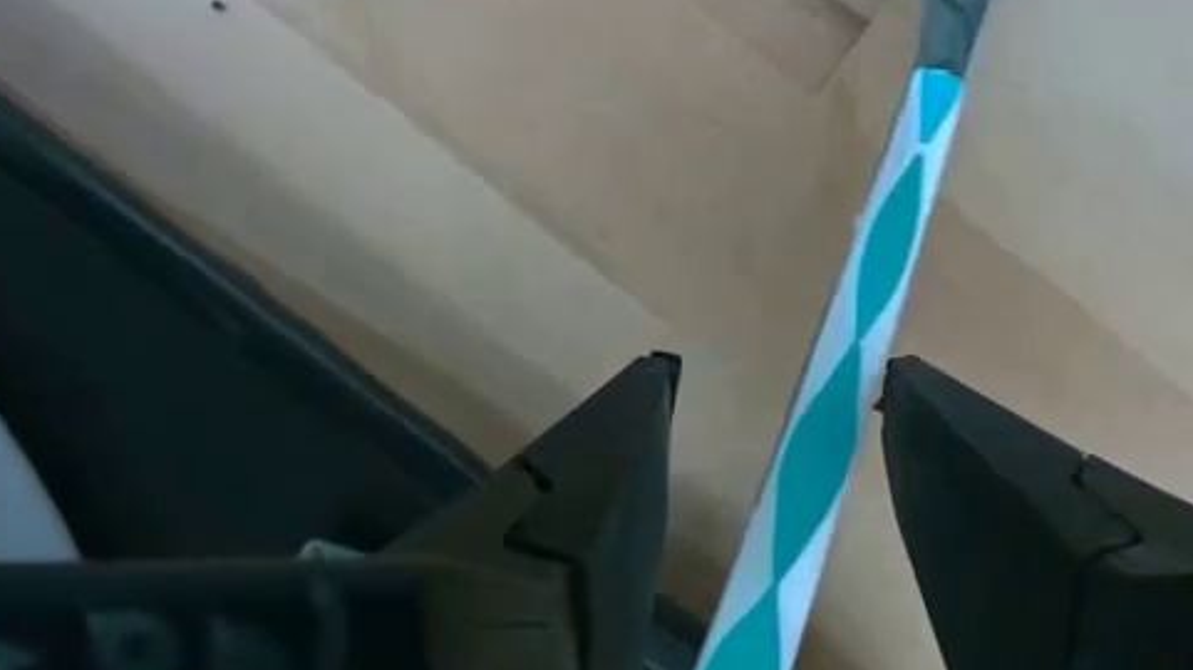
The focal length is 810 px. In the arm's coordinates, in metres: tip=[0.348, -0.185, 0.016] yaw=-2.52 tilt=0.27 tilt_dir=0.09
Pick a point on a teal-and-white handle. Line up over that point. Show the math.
Teal-and-white handle: at (851, 356)
Going straight down, the gripper lands at: (795, 400)
Offset right in the image ≈ 0.008 m
Offset up in the image ≈ 0.009 m
Image right, in the arm's axes = (cos(yaw), sin(yaw)) = (cos(-2.52), sin(-2.52)) = (-0.813, -0.582)
Image up, in the arm's axes = (-sin(yaw), cos(yaw)) = (0.582, -0.813)
Move = offset right × image right + offset up × image up = 0.008 × (-0.813, -0.582) + 0.009 × (0.582, -0.813) = (-0.001, -0.012) m
Goal = tip + move = (0.348, -0.185) + (-0.001, -0.012) = (0.347, -0.197) m
Distance to move = √((-0.001)² + (-0.012)²) = 0.012 m
Lined up already (within 0.02 m)? 0.012 < 0.02, so yes
